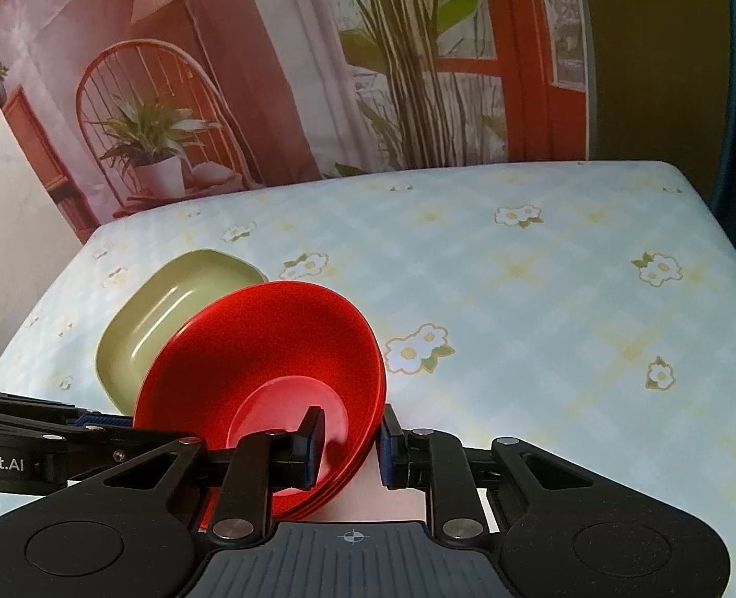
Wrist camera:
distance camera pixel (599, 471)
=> 167 millimetres.
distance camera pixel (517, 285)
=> 276 millimetres.
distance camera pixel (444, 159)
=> 501 millimetres.
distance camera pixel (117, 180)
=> 702 millimetres.
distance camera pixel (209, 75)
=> 486 millimetres.
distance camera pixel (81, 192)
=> 756 millimetres.
